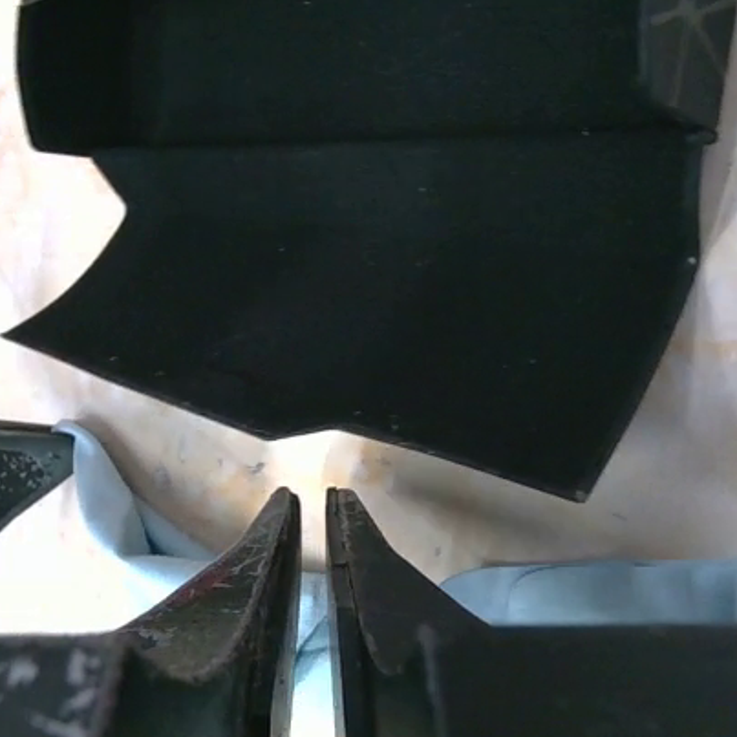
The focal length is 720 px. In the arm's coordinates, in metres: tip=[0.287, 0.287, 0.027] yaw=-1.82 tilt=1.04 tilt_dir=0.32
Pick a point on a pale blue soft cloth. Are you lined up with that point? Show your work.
Pale blue soft cloth: at (617, 591)
Going straight down, the gripper lands at: (360, 492)
Gap right in the image ≈ 0.058 m
Gap up in the image ≈ -0.009 m
Image right, in the arm's axes = (cos(yaw), sin(yaw)) = (cos(-1.82), sin(-1.82)) = (-0.247, -0.969)
Image up, in the arm's axes = (-sin(yaw), cos(yaw)) = (0.969, -0.247)
Move = gap right × image right + gap up × image up = 0.058 × (-0.247, -0.969) + (-0.009) × (0.969, -0.247) = (-0.023, -0.054) m
Target = tip + move = (0.287, 0.287) + (-0.023, -0.054) = (0.264, 0.233) m
Length of the move = √((-0.023)² + (-0.054)²) = 0.059 m
Lined up (within 0.02 m)? 0.059 ≥ 0.02, so no
